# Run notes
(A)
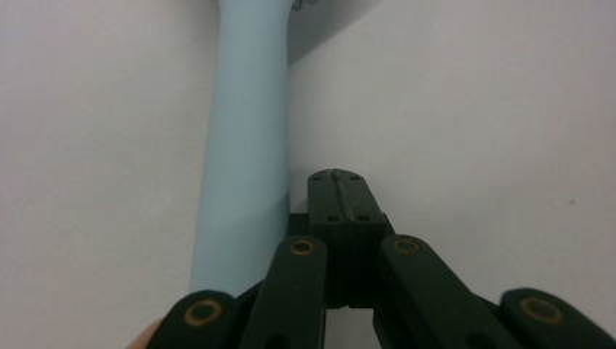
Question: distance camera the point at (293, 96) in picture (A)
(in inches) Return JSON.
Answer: {"answer_in": 4.9}

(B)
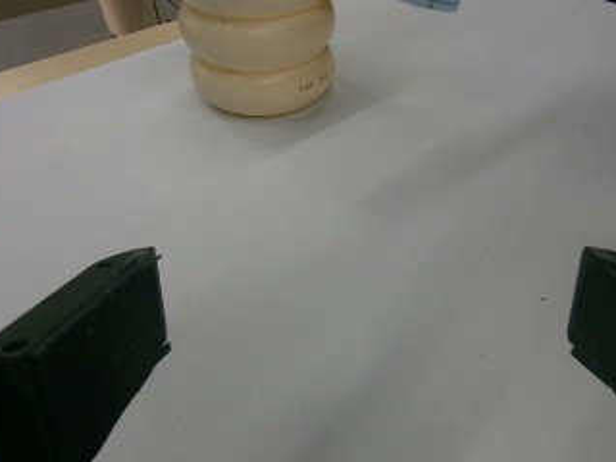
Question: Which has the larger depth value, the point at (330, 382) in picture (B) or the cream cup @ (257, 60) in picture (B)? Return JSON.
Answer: {"answer": "cream cup @ (257, 60) in picture (B)"}

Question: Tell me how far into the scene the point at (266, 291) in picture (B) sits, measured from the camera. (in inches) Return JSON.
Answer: {"answer_in": 7.9}

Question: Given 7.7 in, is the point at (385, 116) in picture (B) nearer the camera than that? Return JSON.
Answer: {"answer": false}

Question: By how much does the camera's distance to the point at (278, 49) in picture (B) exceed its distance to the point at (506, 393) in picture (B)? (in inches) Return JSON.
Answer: {"answer_in": 3.6}

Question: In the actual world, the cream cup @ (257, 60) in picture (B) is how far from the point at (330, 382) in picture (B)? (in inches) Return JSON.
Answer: {"answer_in": 7.6}

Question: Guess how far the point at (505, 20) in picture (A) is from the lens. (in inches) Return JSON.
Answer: {"answer_in": 5.0}

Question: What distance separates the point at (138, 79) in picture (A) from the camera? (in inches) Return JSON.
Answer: {"answer_in": 4.9}

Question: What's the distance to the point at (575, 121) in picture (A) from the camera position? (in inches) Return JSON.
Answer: {"answer_in": 4.7}

